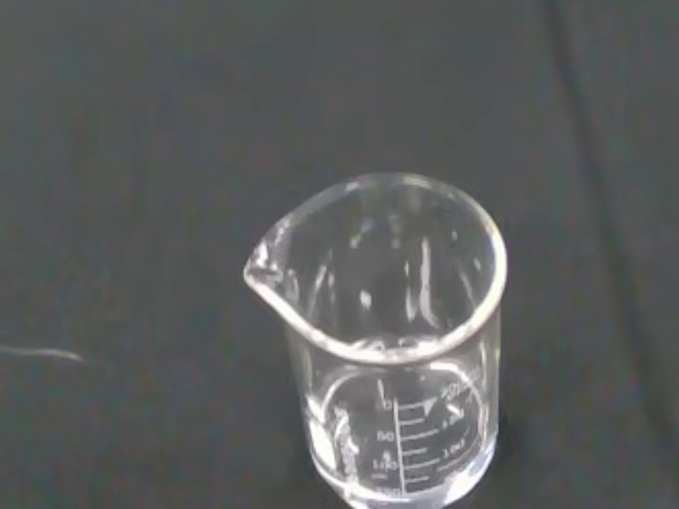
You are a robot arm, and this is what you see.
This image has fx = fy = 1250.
Straight-line distance, point (606, 495) to point (409, 421)? I need it in mm. Tell me briefly.
~84mm

Depth to point (409, 421), please. I need it in mm. Tell me briefly.
Estimated at 370mm.

Can you see whether point (421, 150) or point (575, 501) is farther from the camera? Answer in a sentence.
Point (421, 150), it's more distant.

Of point (612, 21) and point (606, 495), which is a longer way from the camera? Answer in a sentence.
I think point (612, 21).

Estimate the distance from the camera to point (563, 95). I need it in mm. Tell me briefly.
531mm, roughly.

